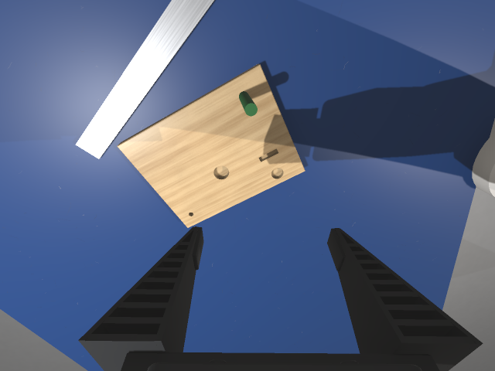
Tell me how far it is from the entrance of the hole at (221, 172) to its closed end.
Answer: 5mm
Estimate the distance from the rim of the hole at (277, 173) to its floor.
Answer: 4mm
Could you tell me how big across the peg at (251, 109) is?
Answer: 7mm
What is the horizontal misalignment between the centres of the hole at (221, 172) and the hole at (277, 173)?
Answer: 47mm
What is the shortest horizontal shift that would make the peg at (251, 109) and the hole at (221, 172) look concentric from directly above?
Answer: 62mm
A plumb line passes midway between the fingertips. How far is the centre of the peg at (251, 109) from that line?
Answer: 51mm
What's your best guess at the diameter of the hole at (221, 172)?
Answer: 13mm
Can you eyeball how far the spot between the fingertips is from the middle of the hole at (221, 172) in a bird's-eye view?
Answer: 22mm
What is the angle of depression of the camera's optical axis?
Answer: 59 degrees
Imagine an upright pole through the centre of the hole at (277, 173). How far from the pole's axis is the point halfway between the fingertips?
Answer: 29mm
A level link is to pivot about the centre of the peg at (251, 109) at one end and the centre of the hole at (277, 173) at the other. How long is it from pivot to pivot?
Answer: 68mm
